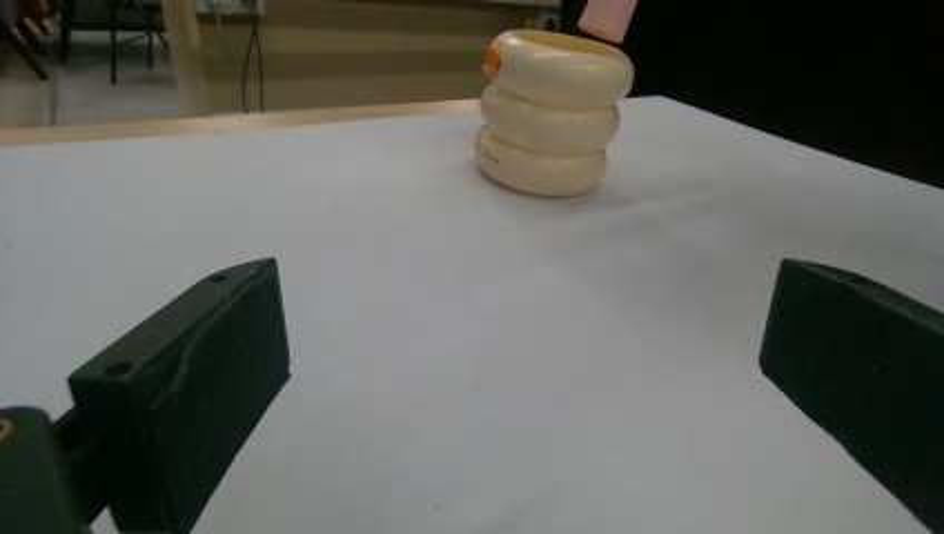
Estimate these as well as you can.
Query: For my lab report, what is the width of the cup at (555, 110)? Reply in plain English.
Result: A grasp on the cup at (555, 110) requires a jaw opening of about 9.7 cm.
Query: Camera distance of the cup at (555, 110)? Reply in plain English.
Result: Measured from the camera, the cup at (555, 110) is 32.0 cm away.
